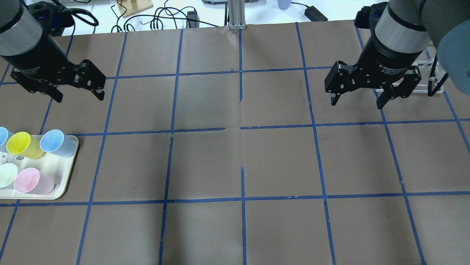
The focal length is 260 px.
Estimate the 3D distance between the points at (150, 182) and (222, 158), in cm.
24.2
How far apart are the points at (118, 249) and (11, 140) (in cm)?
50.9
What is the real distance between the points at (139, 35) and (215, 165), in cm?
67.2
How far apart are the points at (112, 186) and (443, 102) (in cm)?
114.3
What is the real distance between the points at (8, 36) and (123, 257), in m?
0.619
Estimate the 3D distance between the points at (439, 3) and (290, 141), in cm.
62.4
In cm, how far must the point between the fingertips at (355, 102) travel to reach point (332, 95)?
6.1
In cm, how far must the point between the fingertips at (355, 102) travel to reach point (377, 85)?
7.3
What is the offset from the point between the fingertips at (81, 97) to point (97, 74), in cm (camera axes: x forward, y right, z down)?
-5.6, 6.5, -3.7
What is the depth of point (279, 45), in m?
1.028
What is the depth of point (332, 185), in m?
0.788
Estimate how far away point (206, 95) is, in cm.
94.4
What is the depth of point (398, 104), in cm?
88.9
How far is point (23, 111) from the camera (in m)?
0.963
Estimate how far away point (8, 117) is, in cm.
95.2
